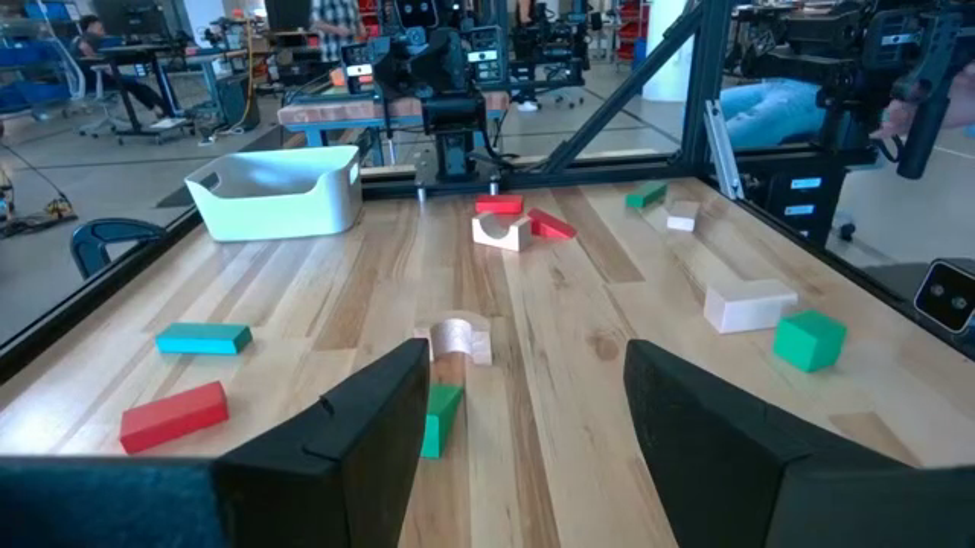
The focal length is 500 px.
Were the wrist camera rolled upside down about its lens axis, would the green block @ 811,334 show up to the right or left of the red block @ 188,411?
Left
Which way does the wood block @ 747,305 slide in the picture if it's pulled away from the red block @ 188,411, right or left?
Right
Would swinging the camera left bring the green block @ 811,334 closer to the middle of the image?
No
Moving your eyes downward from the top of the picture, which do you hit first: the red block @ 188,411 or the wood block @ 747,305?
The wood block
